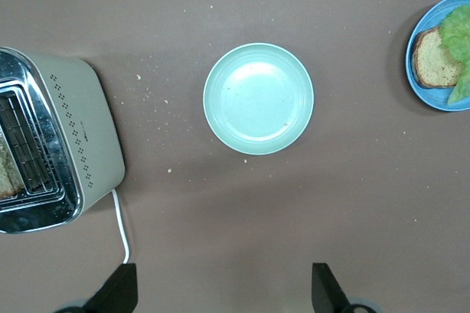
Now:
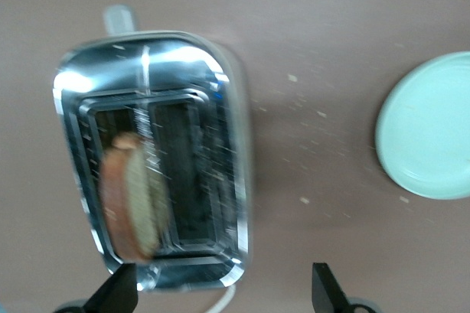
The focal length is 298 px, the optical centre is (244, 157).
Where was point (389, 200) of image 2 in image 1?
[233, 162]
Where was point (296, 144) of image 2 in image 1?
[152, 126]
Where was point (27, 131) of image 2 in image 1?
out of view
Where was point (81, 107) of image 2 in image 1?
out of view
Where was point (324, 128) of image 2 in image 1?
[170, 112]
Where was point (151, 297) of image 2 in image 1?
[66, 269]
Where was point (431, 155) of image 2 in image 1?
[253, 123]
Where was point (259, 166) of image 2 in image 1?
[129, 147]
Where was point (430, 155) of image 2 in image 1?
[252, 123]
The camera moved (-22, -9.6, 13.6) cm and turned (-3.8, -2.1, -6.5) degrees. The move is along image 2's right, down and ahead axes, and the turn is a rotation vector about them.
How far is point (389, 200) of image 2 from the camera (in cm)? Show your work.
Match in image 1: (233, 162)
Lens distortion: small
Corrected for the turn = (233, 162) rotated by (3.8, 2.1, 6.5) degrees = (245, 142)
Disparity in x = 245 - 389 = -144 px
Pixels from centre = 245 - 244 = 1 px
Depth = (focal length * move right - pixels from centre * move ahead) / disparity = (298 * (-22) - 1 * 13.6) / (-144) = (-6556 - 13.6) / (-144) = -6569.6 / (-144) = 45.6 cm
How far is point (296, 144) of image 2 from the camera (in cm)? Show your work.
Match in image 1: (152, 126)
Lens distortion: small
Corrected for the turn = (152, 126) rotated by (3.8, 2.1, 6.5) degrees = (168, 97)
Disparity in x = 168 - 296 = -128 px
Pixels from centre = 168 - 244 = -76 px
Depth = (focal length * move right - pixels from centre * move ahead) / disparity = (298 * (-22) - (-76) * 13.6) / (-128) = (-6556 - (-1033.6)) / (-128) = -5522.4 / (-128) = 43.1 cm
